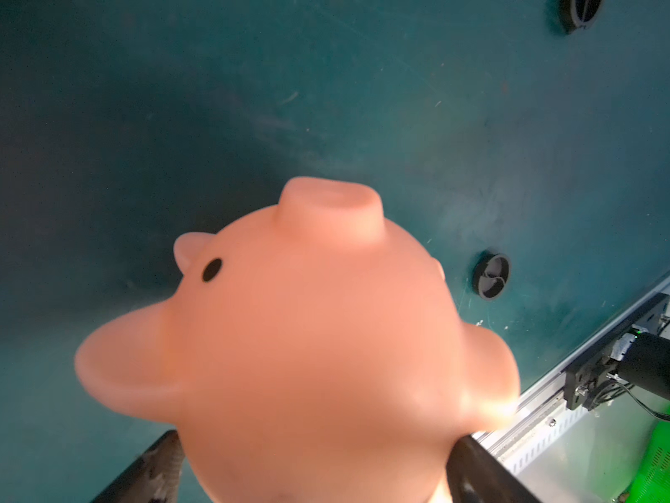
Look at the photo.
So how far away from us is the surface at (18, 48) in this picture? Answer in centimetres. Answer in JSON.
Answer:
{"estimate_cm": 8.6}
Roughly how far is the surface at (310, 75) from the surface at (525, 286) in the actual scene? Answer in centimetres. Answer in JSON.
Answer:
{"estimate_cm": 25.0}
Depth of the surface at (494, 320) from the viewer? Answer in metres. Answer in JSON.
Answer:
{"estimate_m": 0.259}
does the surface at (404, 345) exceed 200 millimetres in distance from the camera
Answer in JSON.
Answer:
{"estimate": false}
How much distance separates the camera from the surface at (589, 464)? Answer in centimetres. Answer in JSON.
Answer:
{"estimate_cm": 50.9}
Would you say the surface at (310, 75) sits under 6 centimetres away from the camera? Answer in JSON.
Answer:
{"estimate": false}
